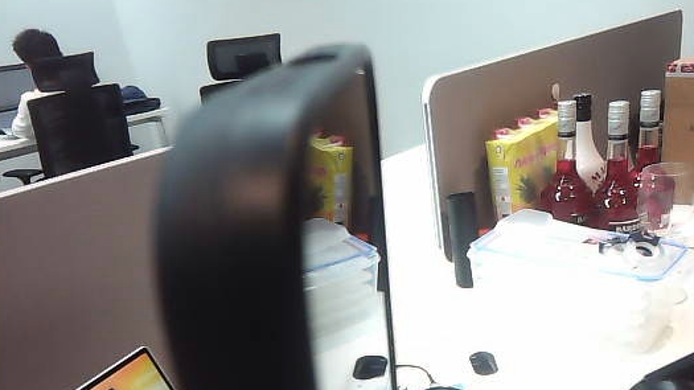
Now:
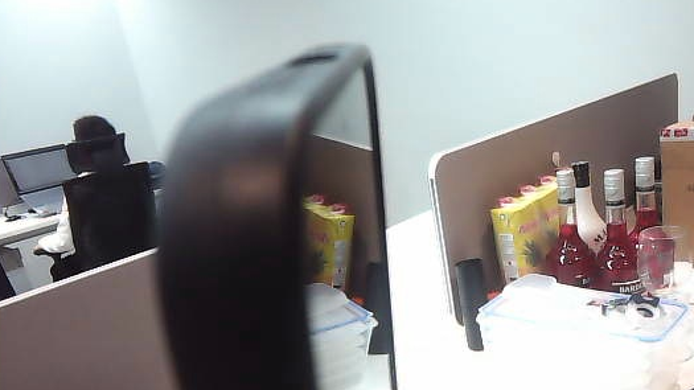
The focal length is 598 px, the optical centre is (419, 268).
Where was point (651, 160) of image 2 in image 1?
[657, 94]
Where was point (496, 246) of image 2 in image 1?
[490, 180]
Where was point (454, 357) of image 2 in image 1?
[442, 293]
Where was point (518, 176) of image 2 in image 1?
[516, 107]
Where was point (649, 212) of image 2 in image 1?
[652, 149]
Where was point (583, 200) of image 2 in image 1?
[583, 135]
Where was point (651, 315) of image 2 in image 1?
[650, 254]
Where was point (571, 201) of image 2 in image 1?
[572, 135]
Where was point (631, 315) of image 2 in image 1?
[629, 253]
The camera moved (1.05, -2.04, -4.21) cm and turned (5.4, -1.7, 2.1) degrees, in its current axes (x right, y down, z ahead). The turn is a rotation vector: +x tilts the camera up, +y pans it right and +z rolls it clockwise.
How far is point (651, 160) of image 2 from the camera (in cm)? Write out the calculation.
In image 1: (657, 94)
Lens distortion: small
With the camera's turn undone = (657, 94) rotated by (-5.4, 1.7, -2.1) degrees = (666, 143)
Parallax in y = 143 − 160 = -17 px
Pixels from centre = 143 − 268 = -125 px
Depth = (focal length × move down − pixels from centre × move ahead) ÷ parallax = (598 × (-2.04) − (-125) × (-4.21)) ÷ (-17) = (-1219.92 − 526.25) ÷ (-17) = -1746.17 ÷ (-17) = 102.7 cm
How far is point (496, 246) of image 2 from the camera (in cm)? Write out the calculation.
In image 1: (490, 180)
Lens distortion: small
With the camera's turn undone = (490, 180) rotated by (-5.4, 1.7, -2.1) degrees = (505, 234)
Parallax in y = 234 − 246 = -12 px
Pixels from centre = 234 − 268 = -34 px
Depth = (focal length × move down − pixels from centre × move ahead) ÷ parallax = (598 × (-2.04) − (-34) × (-4.21)) ÷ (-12) = (-1219.92 − 143.14) ÷ (-12) = -1363.06 ÷ (-12) = 113.6 cm
